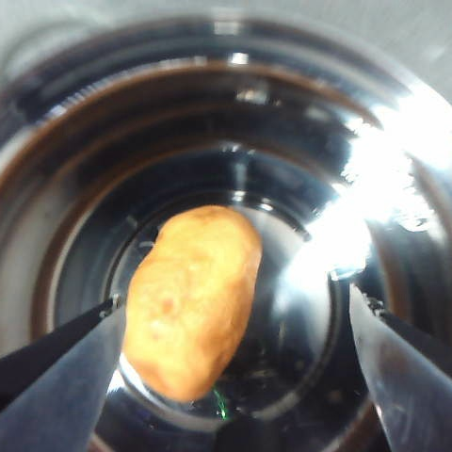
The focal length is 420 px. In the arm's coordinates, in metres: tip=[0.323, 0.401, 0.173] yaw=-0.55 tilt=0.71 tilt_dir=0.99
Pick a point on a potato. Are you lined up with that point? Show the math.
Potato: at (190, 296)
Going straight down, the gripper lands at: (235, 326)
Gap right in the picture: about -0.019 m
Gap up in the picture: about 0.012 m
Picture right, in the arm's axes = (cos(yaw), sin(yaw)) = (cos(-0.55), sin(-0.55)) = (0.853, -0.523)
Picture up, in the arm's axes = (-sin(yaw), cos(yaw)) = (0.523, 0.853)
Move = gap right * picture right + gap up * picture up = -0.019 * (0.853, -0.523) + 0.012 * (0.523, 0.853) = (-0.010, 0.020) m
Goal = tip + move = (0.323, 0.401) + (-0.010, 0.020) = (0.313, 0.421) m
Distance to move = sqrt((-0.010)^2 + 0.020^2) = 0.022 m
Lined up (within 0.02 m)? 0.022 >= 0.02, so no
